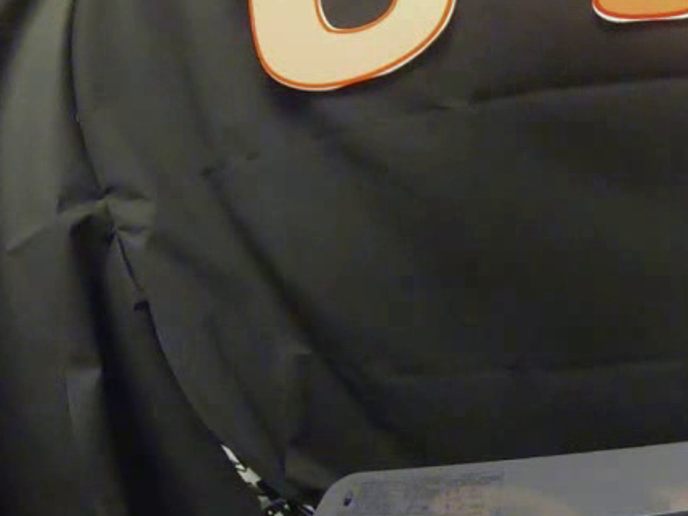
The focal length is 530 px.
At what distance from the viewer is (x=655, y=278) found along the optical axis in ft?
1.682

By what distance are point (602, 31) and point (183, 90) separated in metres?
0.546

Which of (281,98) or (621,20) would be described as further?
(281,98)

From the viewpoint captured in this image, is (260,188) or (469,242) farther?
(260,188)

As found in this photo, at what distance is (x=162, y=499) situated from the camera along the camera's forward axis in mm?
644

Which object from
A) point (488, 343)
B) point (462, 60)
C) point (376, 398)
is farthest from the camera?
point (376, 398)

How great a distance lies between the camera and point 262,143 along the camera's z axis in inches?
27.10

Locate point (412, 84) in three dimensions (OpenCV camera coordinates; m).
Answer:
(0.061, -0.225, 0.572)

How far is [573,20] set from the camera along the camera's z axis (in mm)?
471

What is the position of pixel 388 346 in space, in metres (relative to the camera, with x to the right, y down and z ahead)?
(0.060, 0.137, 0.710)

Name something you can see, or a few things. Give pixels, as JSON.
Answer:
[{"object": "small grey washing machine", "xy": [568, 491]}]

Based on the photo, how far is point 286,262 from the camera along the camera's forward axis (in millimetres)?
735

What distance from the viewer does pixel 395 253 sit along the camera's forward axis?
657 millimetres

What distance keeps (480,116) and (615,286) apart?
27.2cm

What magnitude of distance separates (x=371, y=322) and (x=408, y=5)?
18.09 inches

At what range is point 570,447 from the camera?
0.630 metres

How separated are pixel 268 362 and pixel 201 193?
0.300 metres

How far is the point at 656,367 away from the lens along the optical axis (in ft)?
1.775
